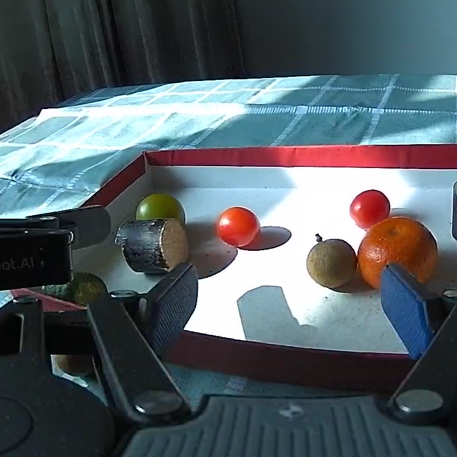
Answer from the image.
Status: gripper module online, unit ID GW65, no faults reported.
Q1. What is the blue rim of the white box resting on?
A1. The box's rim is red, not blue, and the box rests on a checked cloth.

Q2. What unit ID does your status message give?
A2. GW65

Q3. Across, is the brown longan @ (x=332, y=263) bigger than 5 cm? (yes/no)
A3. no

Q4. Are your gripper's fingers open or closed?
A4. My gripper's fingers are open, with a wide gap between them.

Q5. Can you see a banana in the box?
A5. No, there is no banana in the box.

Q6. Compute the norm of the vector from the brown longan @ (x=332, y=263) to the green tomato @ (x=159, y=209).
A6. Close to 12.6 cm.

